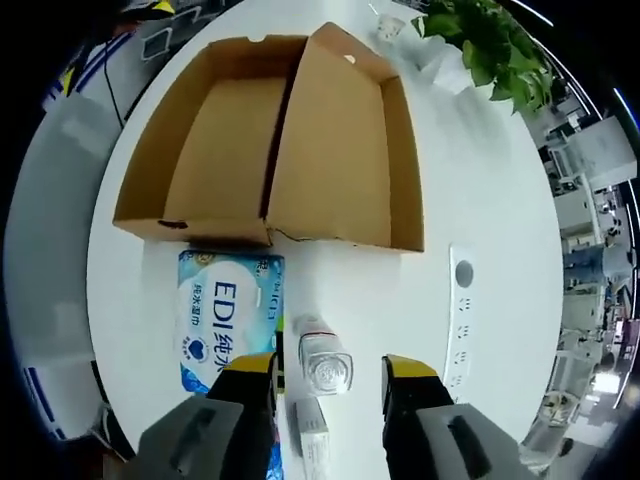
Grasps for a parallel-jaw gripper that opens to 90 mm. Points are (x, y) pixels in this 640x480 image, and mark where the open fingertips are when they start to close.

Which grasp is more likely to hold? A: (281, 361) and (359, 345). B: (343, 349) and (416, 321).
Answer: A

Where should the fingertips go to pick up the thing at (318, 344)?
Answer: [[284, 358], [356, 351]]

